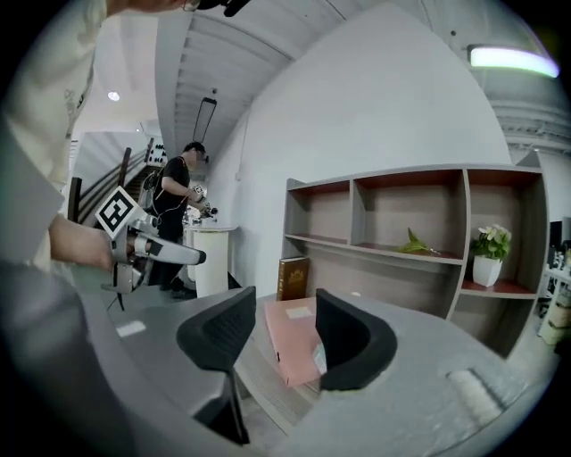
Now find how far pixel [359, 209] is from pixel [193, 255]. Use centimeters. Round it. 47
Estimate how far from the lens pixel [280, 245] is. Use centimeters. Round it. 86
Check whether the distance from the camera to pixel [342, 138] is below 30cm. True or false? false
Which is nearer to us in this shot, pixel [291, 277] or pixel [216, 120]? pixel [291, 277]
